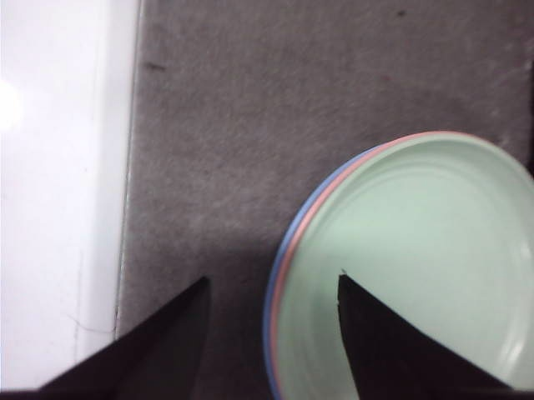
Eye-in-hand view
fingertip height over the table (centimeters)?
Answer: approximately 9.2 cm
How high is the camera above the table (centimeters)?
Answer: approximately 20.4 cm
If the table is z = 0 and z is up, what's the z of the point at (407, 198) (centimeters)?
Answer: approximately 2.4 cm
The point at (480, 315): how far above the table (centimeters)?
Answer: approximately 2.7 cm
